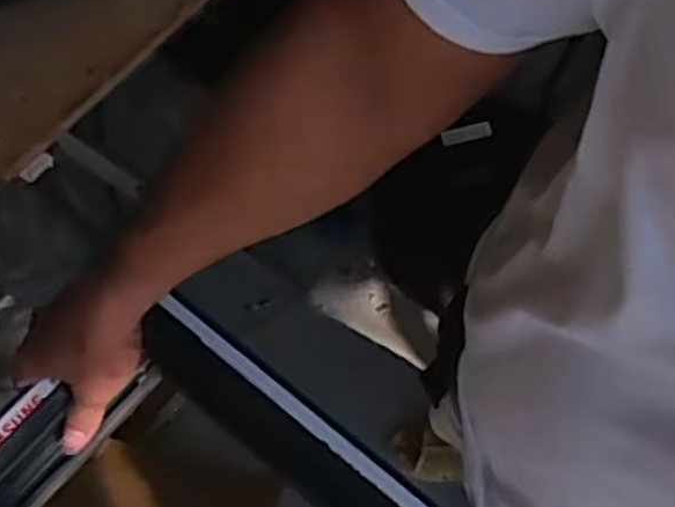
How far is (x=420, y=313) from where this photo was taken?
1424mm

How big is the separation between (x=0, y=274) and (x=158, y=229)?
959 millimetres

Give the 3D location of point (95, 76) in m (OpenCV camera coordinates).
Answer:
(-0.219, -0.157, 0.824)

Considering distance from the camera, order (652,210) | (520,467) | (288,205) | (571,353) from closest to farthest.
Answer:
(652,210)
(571,353)
(520,467)
(288,205)

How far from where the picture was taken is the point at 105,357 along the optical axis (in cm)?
55.2

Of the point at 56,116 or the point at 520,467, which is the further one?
the point at 56,116

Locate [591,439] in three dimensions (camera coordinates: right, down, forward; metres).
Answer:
(0.098, 0.072, 0.326)

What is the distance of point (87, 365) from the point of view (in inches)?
21.92

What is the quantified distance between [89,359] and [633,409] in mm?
365

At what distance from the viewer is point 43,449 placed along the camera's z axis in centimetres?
60.8

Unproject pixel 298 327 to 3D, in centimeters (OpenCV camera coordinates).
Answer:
(-6.2, 11.9, 137.9)

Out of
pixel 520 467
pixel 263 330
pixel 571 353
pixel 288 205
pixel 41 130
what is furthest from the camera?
pixel 263 330

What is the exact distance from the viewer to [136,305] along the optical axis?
0.531 metres

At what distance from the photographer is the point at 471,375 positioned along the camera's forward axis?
0.420 meters

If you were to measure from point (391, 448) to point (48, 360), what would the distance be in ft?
2.552

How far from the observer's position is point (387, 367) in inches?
53.94

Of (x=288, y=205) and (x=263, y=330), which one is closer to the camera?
(x=288, y=205)

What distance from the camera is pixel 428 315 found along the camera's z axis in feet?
4.654

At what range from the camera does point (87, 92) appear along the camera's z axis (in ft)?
2.682

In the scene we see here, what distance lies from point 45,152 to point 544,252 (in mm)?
578

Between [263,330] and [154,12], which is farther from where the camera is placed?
[263,330]

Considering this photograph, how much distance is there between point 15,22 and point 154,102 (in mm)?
507

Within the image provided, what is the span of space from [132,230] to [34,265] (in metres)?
0.940
